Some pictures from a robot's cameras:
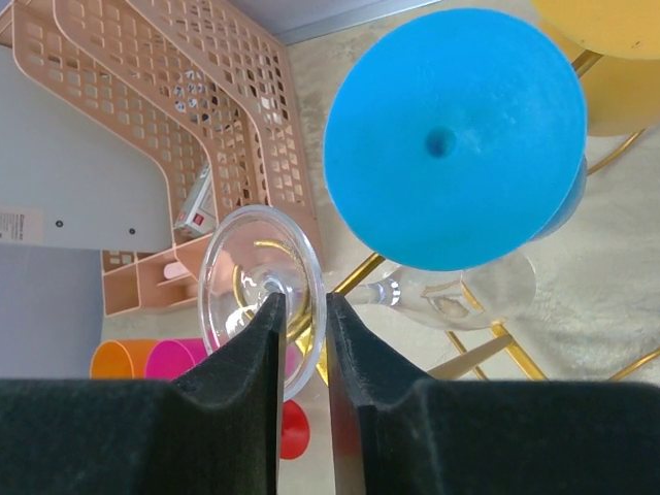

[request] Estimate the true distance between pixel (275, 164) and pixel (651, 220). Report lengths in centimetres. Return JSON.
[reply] {"result_cm": 36.8}
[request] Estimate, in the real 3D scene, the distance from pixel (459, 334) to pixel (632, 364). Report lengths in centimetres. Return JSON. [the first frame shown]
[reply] {"result_cm": 14.6}
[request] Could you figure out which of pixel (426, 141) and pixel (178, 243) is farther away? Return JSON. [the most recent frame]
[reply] {"result": "pixel (178, 243)"}
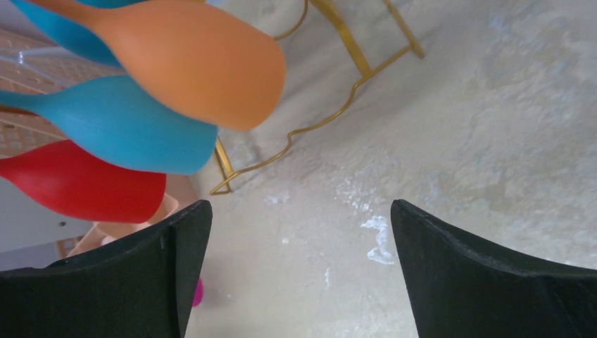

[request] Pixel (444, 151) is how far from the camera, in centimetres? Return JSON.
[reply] {"result_cm": 33.7}
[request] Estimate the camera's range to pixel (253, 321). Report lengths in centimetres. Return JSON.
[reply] {"result_cm": 47.2}
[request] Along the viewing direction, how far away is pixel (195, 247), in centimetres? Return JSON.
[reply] {"result_cm": 12.7}
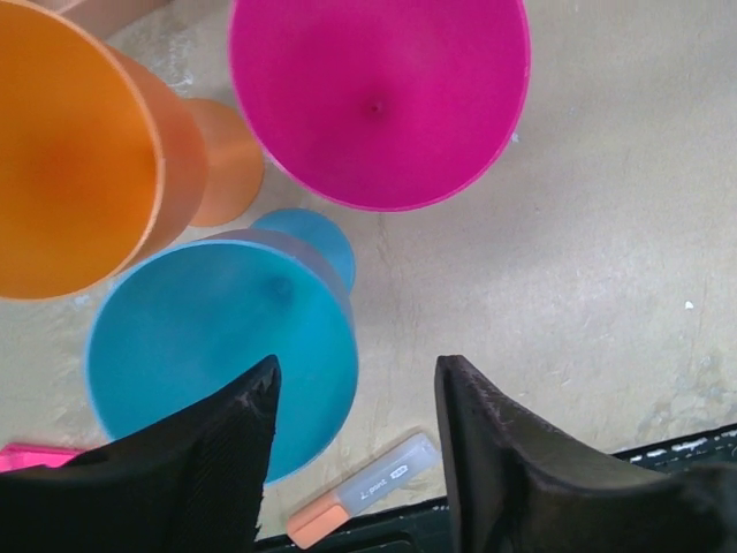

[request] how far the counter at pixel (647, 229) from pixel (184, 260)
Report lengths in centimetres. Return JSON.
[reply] {"result_cm": 28.3}
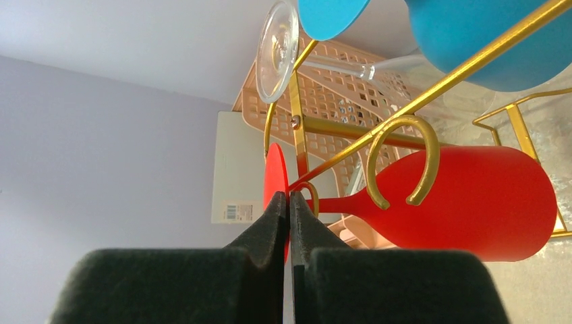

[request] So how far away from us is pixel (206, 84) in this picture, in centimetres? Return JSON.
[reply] {"result_cm": 71.1}
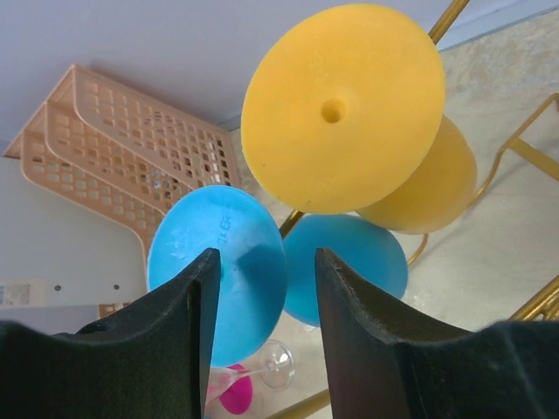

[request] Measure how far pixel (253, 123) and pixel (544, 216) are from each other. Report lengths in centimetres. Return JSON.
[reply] {"result_cm": 35.9}
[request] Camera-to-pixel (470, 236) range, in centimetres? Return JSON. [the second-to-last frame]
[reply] {"result_cm": 17.0}
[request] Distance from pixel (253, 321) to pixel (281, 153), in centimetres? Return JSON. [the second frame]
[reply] {"result_cm": 26.4}
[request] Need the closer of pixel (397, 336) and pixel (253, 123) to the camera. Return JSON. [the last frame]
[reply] {"result": "pixel (397, 336)"}
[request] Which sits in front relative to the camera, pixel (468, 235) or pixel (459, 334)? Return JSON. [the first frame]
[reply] {"result": "pixel (468, 235)"}
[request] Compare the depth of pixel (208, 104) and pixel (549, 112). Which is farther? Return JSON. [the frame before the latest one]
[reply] {"result": "pixel (208, 104)"}
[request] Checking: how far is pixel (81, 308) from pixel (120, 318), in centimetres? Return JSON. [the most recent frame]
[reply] {"result_cm": 85.3}
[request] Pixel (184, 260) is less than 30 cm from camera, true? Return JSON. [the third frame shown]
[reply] {"result": true}
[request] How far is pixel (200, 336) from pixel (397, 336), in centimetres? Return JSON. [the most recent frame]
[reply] {"result_cm": 5.7}
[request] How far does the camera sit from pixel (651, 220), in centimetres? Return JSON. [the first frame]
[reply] {"result_cm": 39.0}
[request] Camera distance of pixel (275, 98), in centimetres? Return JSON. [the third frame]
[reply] {"result_cm": 16.1}
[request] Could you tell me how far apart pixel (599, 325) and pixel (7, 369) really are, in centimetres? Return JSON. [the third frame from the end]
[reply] {"result_cm": 38.9}
